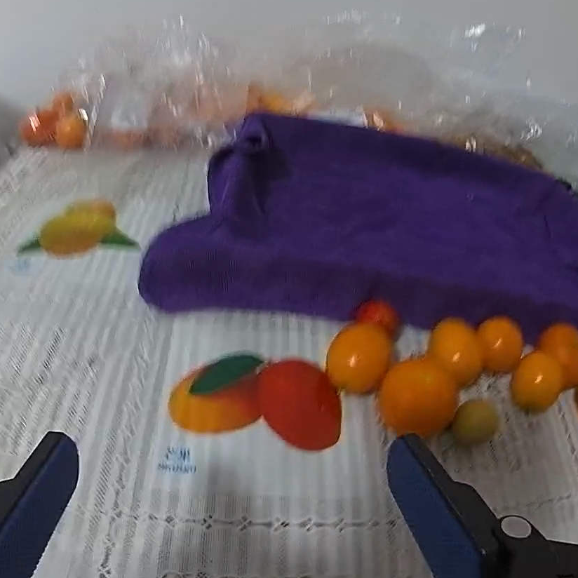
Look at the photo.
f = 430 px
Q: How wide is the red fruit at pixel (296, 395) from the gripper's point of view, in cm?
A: roughly 4.1 cm
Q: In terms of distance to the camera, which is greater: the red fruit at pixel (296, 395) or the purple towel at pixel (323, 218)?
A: the purple towel
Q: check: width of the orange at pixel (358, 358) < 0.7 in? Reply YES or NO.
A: NO
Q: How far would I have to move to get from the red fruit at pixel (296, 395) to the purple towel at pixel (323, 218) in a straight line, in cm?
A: roughly 14.8 cm
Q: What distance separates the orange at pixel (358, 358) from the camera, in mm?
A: roughly 195 mm
